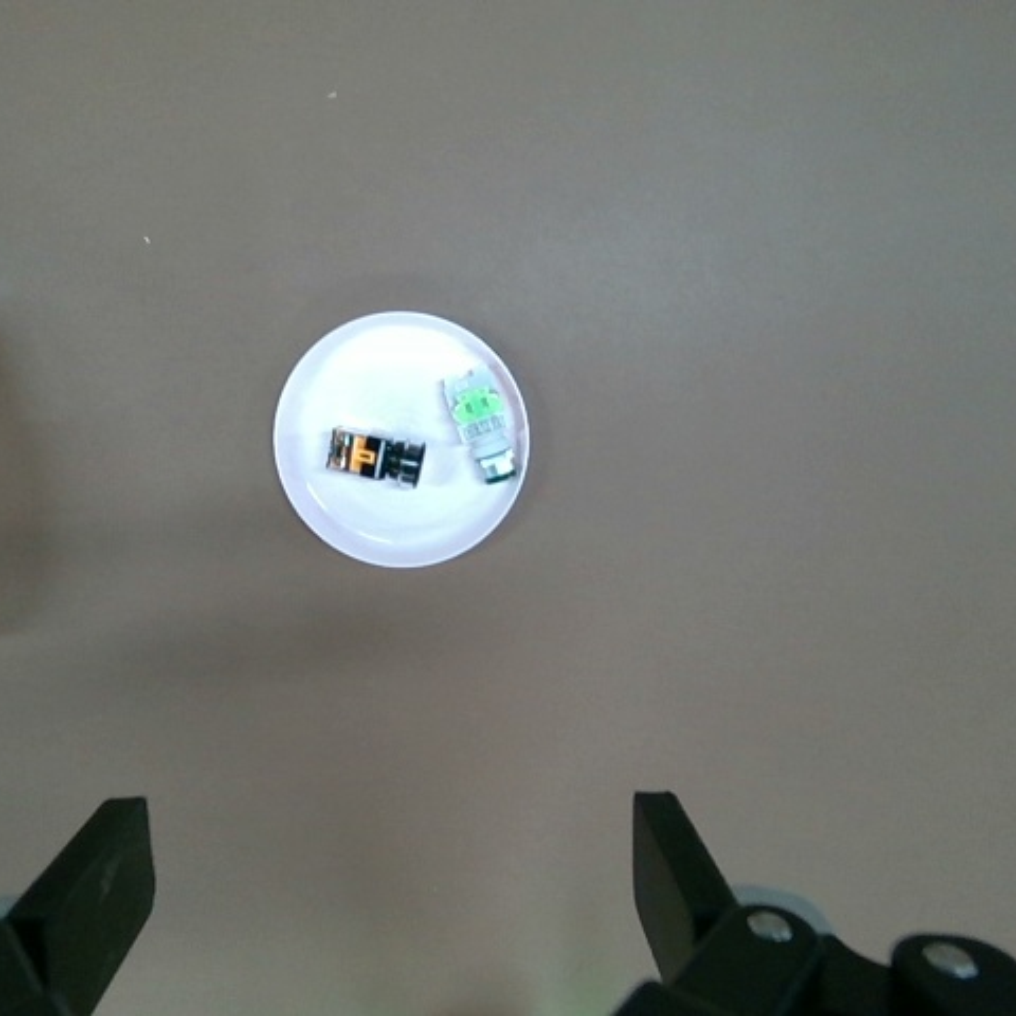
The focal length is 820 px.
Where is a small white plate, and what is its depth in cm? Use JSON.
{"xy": [371, 375], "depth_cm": 59.4}
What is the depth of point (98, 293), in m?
0.596
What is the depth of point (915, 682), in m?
0.631
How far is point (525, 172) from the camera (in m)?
0.575
